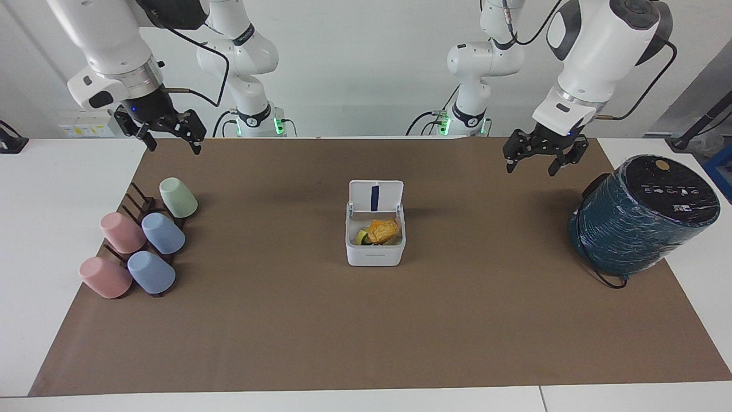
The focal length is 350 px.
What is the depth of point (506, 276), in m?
0.944
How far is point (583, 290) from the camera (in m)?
0.930
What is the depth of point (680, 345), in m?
0.858
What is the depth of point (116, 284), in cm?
85.0
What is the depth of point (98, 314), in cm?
86.2
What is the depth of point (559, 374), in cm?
80.5
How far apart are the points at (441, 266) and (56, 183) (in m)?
1.194
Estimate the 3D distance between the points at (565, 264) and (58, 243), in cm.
140.3
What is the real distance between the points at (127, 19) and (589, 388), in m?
1.114
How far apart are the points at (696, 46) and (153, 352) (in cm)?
254.1
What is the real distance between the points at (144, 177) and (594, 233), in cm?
132.3
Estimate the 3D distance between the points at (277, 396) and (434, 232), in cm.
57.8
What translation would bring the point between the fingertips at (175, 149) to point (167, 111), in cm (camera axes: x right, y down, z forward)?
4.1, -5.0, -10.3
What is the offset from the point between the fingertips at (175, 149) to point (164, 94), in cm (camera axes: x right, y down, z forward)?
4.6, -7.4, -12.2
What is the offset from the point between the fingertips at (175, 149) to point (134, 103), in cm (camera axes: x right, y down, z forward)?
1.3, -4.9, -14.9
